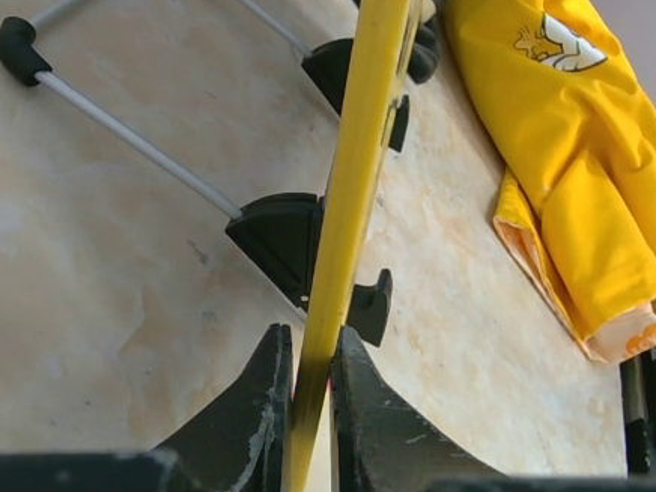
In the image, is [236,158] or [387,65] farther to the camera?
[236,158]

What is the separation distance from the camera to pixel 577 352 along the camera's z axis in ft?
1.606

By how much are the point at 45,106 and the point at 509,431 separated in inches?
10.88

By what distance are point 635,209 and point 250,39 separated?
1.258 feet

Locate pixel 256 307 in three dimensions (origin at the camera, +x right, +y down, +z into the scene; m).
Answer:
(-0.027, 0.024, 0.247)

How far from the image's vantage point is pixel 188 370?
0.207 meters

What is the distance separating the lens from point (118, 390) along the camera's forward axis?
0.184m

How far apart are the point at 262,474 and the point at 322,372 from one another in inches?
1.99

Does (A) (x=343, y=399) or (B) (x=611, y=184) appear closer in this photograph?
(A) (x=343, y=399)

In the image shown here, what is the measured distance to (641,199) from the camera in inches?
22.15

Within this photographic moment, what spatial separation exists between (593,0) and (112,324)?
2.458 feet

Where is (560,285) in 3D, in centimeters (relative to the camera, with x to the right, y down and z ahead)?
(18.1, 3.1, 51.1)

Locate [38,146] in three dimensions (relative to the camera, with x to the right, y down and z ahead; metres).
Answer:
(-0.093, -0.032, 0.206)

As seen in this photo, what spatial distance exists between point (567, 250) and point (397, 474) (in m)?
0.476

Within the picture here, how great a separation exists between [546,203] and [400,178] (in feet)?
0.615

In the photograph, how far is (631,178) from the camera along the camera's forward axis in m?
0.559

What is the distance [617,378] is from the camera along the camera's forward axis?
1.752ft

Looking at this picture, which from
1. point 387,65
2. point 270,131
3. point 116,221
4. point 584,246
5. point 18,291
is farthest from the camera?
point 584,246

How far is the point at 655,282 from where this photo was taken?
0.503m

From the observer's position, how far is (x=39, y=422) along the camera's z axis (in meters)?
0.162

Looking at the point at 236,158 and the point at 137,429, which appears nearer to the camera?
the point at 137,429

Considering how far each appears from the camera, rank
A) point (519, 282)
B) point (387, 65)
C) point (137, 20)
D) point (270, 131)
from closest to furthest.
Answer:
point (387, 65) < point (137, 20) < point (270, 131) < point (519, 282)

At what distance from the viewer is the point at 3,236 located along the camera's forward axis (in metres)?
0.181
